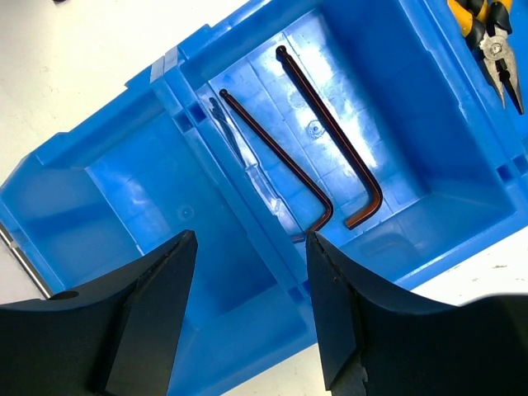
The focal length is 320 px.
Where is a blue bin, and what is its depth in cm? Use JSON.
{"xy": [151, 169], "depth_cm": 32.3}
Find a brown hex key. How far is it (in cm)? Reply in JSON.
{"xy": [292, 69], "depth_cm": 29.3}
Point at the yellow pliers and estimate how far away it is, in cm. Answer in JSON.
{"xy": [483, 21], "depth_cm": 26.9}
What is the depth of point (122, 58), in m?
0.308
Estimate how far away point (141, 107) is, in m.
0.281
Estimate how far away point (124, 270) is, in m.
0.097
